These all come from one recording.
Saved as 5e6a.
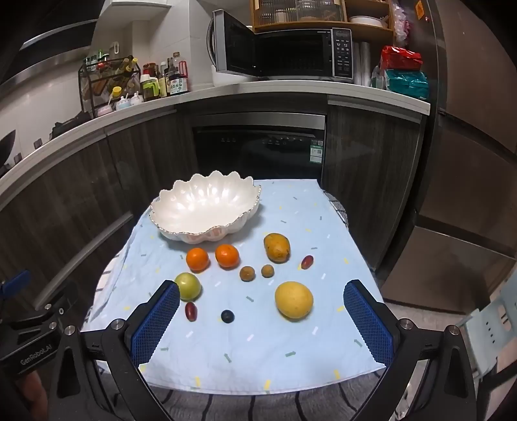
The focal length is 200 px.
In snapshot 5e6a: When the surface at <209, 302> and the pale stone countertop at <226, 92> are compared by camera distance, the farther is the pale stone countertop at <226, 92>.
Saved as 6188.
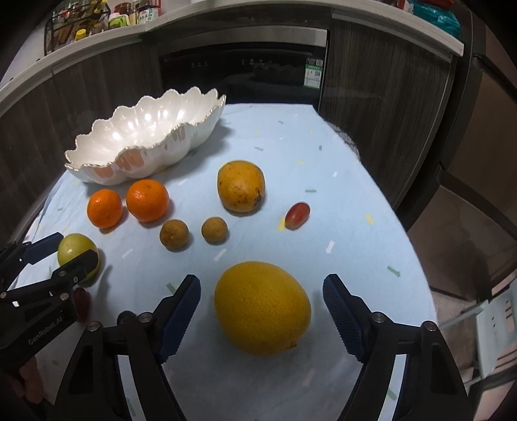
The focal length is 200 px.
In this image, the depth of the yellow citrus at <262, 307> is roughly 88 millimetres.
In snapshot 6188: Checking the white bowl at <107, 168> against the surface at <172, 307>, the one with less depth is the surface at <172, 307>.
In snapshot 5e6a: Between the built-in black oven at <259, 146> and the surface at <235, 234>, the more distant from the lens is the built-in black oven at <259, 146>.
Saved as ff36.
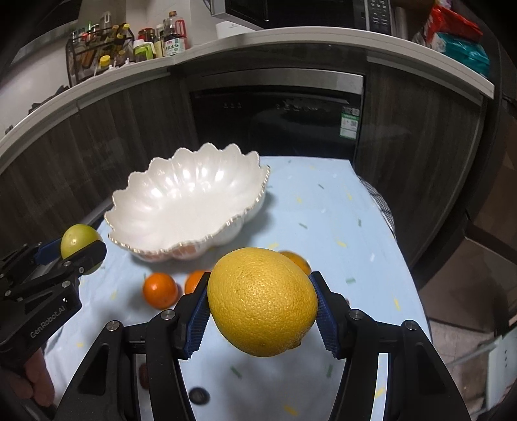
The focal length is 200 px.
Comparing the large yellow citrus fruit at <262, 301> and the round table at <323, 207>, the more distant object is the round table.
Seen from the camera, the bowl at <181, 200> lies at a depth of 361 millimetres.
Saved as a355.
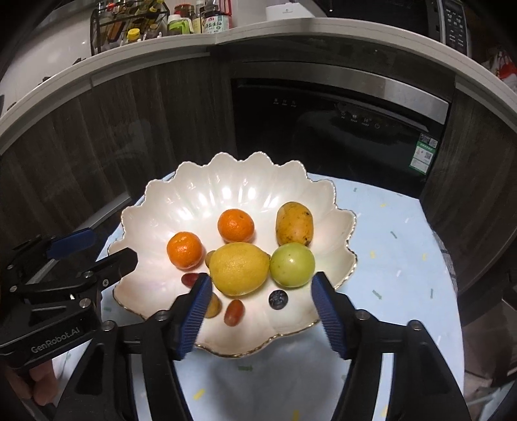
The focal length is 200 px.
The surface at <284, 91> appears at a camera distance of 427 millimetres.
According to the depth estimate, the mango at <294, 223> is 232 millimetres from the camera.
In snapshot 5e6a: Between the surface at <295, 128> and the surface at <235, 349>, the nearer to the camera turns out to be the surface at <235, 349>.
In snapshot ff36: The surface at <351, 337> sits 61 millimetres from the camera.
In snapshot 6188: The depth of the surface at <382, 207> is 196 millimetres.
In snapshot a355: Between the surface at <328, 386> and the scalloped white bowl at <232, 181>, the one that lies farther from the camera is the scalloped white bowl at <232, 181>.
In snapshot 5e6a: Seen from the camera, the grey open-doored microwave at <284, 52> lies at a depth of 626 millimetres.
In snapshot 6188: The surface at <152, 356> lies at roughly 48 millimetres from the camera.
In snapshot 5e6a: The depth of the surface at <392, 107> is 427 millimetres.
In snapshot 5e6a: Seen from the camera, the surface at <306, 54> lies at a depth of 600 millimetres.
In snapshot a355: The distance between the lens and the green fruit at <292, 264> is 191 millimetres.
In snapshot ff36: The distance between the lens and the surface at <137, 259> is 269 millimetres.
